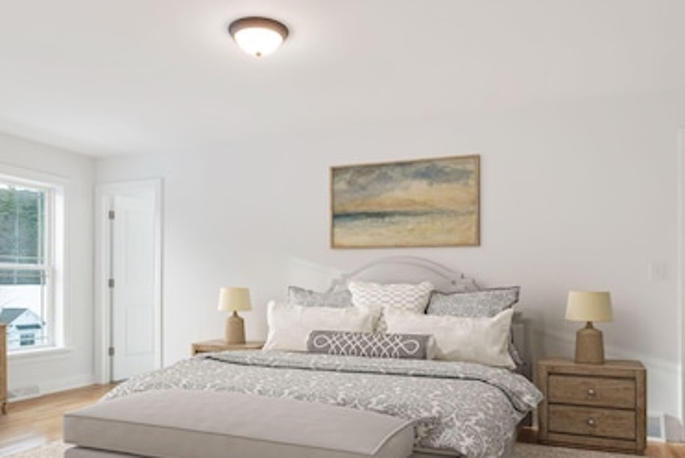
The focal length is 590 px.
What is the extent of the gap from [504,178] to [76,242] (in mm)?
4093

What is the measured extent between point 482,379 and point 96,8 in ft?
8.55

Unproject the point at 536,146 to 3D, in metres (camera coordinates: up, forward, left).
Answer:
(0.59, 4.50, -1.42)

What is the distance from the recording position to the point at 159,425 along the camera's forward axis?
2205mm

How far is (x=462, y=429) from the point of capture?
2.32m

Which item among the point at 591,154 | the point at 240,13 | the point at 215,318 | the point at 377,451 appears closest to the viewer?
the point at 377,451

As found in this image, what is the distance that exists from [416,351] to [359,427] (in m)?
1.43

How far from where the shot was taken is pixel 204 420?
2206 millimetres

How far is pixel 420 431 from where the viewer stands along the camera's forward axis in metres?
2.38

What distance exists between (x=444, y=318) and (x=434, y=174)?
1.38m

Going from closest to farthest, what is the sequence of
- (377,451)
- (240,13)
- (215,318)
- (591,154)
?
(377,451) < (240,13) < (591,154) < (215,318)

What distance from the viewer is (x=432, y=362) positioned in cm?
334

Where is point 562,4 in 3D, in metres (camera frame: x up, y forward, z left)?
(1.04, 2.93, -1.03)

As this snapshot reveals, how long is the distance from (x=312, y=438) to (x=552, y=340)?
2782 mm

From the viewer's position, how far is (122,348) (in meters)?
6.08

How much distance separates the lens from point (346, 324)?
3.99m

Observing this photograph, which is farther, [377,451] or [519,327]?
[519,327]

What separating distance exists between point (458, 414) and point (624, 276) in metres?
2.38

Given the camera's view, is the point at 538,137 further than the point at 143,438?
Yes

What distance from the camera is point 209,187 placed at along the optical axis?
18.2 feet

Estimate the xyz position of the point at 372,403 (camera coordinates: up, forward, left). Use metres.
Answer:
(-0.76, 2.51, -0.13)

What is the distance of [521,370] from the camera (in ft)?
13.4

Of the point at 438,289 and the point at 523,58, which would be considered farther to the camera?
the point at 438,289
